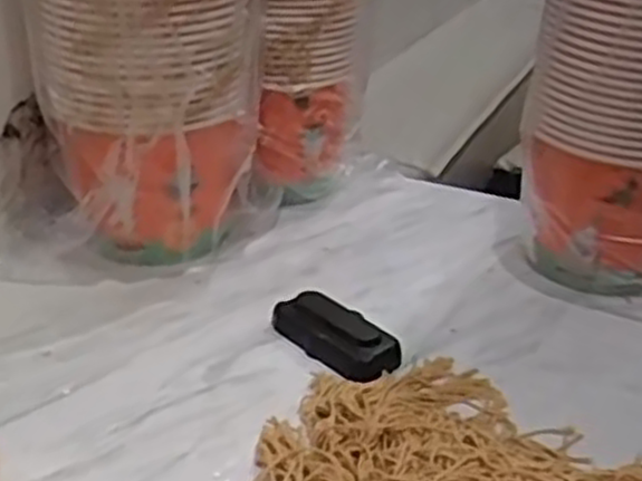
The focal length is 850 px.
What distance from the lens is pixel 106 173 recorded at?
2.224ft

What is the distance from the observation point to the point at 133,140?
660mm

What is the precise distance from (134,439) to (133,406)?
32 mm

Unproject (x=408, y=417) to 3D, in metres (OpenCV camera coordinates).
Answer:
(0.056, 0.115, 0.551)

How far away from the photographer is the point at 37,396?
0.59 meters

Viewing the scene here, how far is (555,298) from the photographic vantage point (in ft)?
2.43

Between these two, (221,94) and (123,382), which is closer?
(123,382)

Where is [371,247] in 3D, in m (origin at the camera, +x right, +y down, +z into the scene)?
(0.048, 0.006, 0.813)

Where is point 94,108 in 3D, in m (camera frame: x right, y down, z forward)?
(-0.176, -0.103, 0.673)

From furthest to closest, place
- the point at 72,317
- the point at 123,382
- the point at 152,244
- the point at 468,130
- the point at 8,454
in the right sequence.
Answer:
1. the point at 468,130
2. the point at 152,244
3. the point at 72,317
4. the point at 123,382
5. the point at 8,454

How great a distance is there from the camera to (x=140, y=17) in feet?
2.05

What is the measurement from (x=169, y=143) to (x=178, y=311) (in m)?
0.14

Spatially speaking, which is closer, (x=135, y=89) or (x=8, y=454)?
(x=8, y=454)

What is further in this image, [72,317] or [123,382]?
[72,317]

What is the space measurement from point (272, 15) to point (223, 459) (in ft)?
1.34

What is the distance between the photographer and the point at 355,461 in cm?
51.7

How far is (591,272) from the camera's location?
716 millimetres

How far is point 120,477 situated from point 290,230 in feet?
1.16

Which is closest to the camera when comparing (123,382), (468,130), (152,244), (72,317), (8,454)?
(8,454)

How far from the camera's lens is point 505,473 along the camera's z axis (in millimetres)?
480

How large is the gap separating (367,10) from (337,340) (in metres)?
0.35

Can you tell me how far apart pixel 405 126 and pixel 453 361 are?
0.97m

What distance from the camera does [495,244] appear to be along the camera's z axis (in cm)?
81.2
